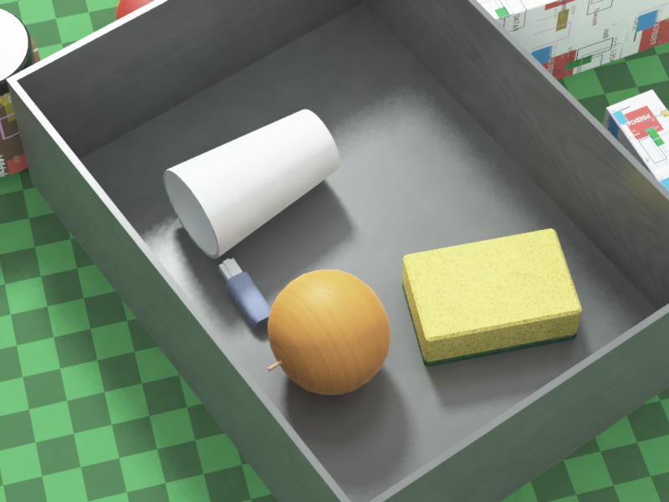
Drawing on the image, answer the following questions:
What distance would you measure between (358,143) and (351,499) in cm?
28.8

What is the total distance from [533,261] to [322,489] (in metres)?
0.255

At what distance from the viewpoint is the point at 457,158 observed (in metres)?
1.339

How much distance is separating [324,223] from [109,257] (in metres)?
0.162

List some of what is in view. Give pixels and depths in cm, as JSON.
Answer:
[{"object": "cup", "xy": [250, 180], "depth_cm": 125.3}]

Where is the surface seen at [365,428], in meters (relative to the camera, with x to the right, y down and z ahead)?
(0.021, 0.118, 1.216)

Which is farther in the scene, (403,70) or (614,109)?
(403,70)

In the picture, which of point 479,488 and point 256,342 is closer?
point 479,488

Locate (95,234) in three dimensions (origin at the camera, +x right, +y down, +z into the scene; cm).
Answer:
(-16.2, -1.1, 124.3)

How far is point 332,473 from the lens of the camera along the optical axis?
3.931ft

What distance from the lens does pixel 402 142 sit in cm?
134.7

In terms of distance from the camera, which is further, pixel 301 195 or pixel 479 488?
pixel 301 195

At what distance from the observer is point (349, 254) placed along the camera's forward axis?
4.241 feet

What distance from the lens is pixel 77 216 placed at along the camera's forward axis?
1262 millimetres

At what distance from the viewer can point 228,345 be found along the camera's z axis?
1.252 m

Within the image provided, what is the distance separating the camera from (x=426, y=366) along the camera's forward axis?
1.241 meters

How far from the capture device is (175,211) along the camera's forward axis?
1.300 meters

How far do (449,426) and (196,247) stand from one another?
22.6cm
